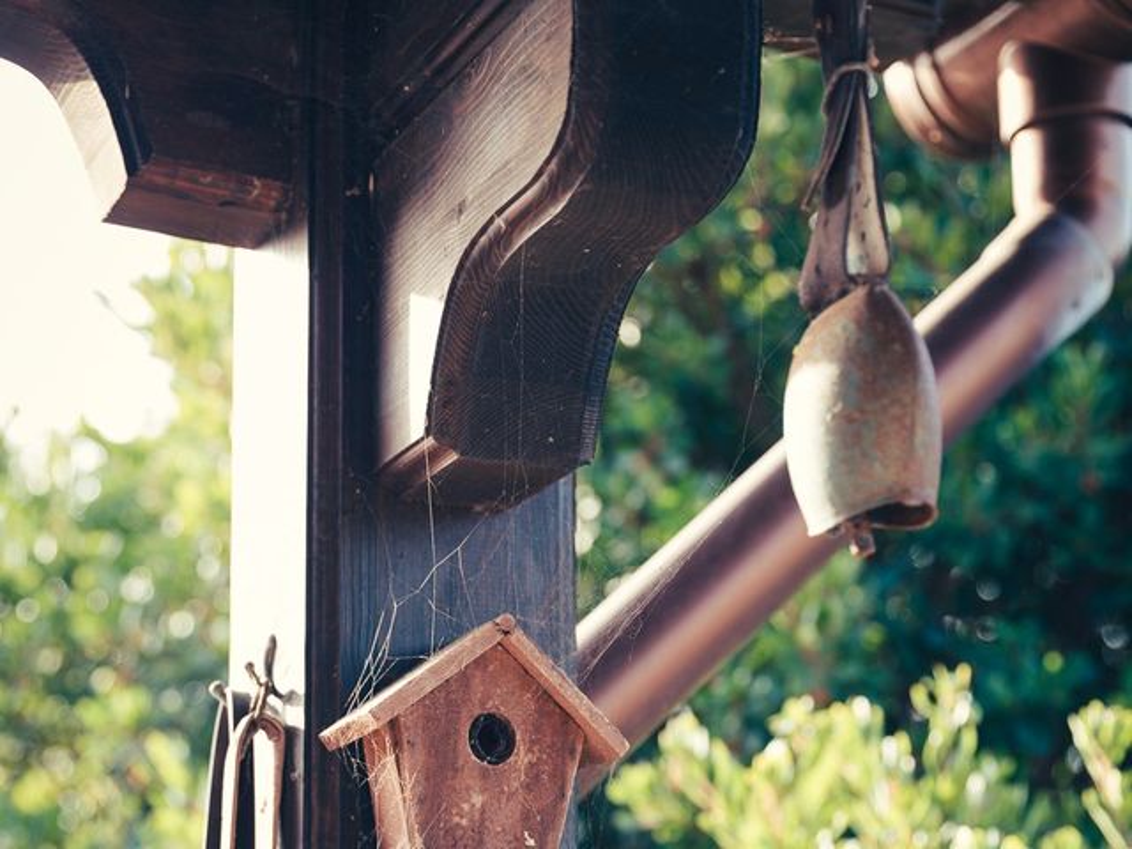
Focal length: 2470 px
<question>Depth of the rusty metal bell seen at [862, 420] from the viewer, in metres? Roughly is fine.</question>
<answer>Maybe 1.45 metres.</answer>
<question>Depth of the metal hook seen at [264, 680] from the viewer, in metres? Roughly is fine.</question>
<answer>Maybe 1.43 metres.</answer>
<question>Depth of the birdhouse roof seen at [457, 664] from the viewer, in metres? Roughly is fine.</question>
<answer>Maybe 1.37 metres.</answer>
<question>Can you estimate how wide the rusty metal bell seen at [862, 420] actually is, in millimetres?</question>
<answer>The rusty metal bell seen at [862, 420]: about 92 millimetres.</answer>
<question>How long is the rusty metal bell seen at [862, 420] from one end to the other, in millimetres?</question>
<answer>I'd guess 155 millimetres.</answer>
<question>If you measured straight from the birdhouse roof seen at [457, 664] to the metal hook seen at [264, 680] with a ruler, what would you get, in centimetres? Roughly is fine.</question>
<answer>13 centimetres</answer>
